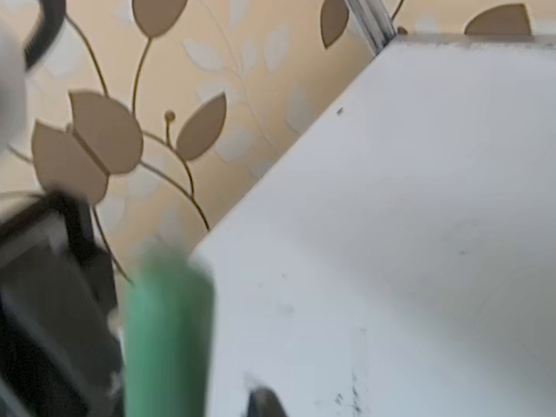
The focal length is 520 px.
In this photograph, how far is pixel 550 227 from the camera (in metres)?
0.483

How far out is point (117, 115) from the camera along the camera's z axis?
68.6 centimetres

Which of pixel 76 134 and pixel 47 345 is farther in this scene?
pixel 76 134

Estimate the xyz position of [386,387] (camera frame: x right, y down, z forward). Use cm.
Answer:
(7.9, 12.8, 46.1)

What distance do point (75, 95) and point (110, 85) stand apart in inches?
1.91

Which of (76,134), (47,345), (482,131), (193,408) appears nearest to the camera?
(193,408)

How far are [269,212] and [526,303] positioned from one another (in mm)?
317

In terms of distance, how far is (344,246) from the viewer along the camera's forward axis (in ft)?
1.915

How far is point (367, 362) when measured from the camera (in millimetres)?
482

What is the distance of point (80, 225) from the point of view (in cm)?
16.8

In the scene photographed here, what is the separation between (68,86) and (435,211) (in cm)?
45.6

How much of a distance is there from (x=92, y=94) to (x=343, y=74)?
1.388ft

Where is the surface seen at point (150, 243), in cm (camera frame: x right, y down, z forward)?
(-19.1, 4.5, 76.7)

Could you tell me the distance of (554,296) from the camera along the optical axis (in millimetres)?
444

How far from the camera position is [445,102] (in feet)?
2.168

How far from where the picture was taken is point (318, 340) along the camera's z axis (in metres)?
0.523

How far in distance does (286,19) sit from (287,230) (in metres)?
0.330

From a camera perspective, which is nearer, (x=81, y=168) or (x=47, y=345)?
(x=47, y=345)

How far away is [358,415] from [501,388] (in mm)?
104

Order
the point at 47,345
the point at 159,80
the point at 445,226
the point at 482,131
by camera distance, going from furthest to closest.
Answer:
the point at 159,80 → the point at 482,131 → the point at 445,226 → the point at 47,345

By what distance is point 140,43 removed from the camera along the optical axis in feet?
2.217

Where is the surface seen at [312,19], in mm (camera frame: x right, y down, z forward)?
(53, -284, 820)

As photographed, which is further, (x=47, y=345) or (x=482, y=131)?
(x=482, y=131)
